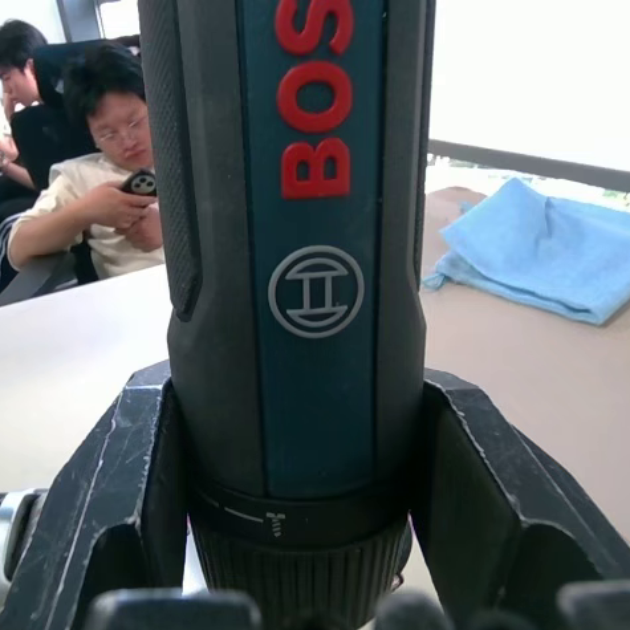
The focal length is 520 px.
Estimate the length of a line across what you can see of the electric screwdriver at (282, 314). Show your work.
Real size ≈ 3.2 cm
Edges: (174, 314), (421, 314)
Size in the image = 421 - 174 = 247 px
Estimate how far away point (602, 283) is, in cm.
48.0
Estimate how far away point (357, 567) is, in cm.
7.7
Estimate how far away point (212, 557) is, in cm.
8.2
